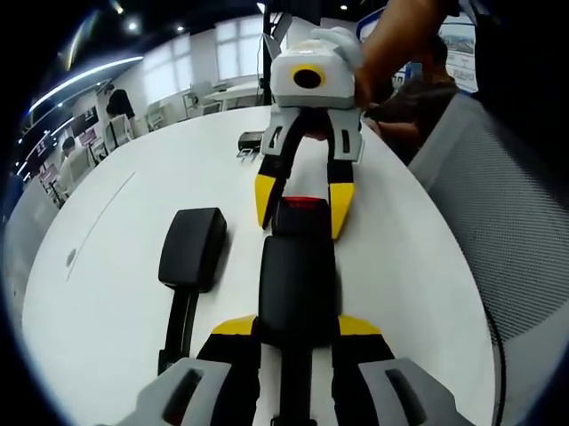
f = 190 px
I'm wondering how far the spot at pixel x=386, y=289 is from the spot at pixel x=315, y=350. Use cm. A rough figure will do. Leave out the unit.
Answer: 7
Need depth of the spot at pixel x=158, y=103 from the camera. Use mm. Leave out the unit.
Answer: 2705
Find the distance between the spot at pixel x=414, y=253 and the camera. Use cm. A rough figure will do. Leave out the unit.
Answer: 16
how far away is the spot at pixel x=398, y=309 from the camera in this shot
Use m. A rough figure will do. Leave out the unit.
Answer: 0.12
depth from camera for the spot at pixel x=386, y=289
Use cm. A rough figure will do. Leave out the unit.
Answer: 13
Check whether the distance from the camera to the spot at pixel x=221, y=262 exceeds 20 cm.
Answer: no
